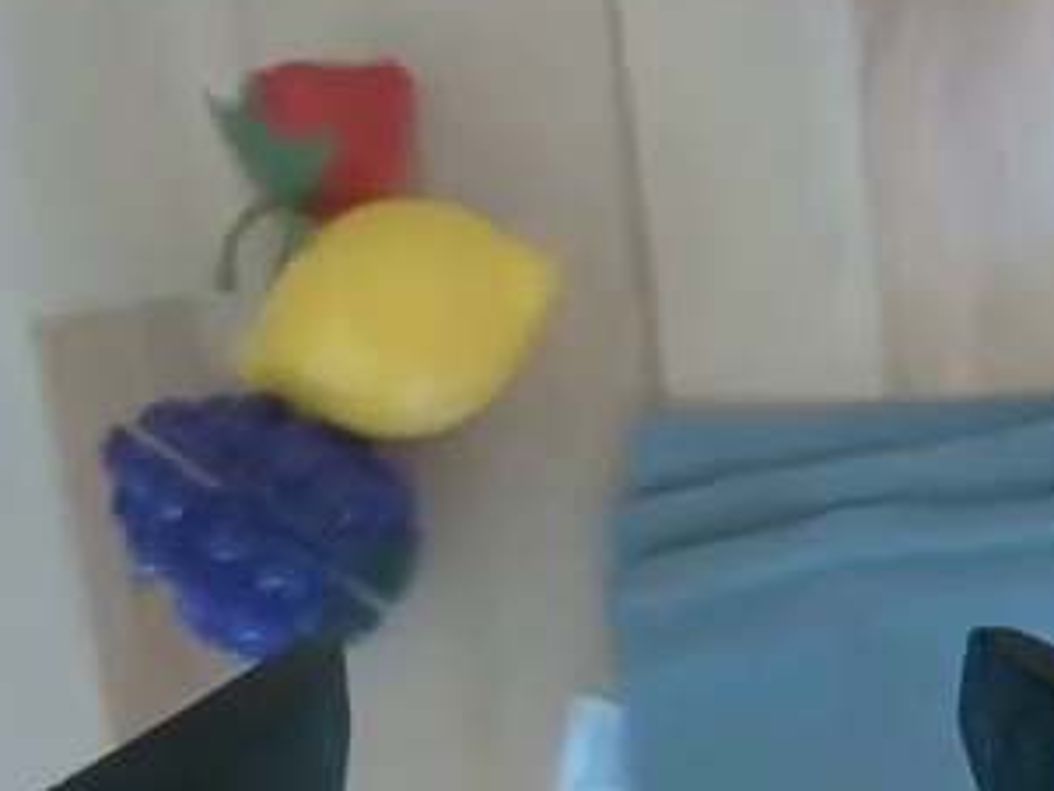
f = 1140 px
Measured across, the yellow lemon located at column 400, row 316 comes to four centimetres.
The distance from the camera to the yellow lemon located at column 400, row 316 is twenty centimetres.
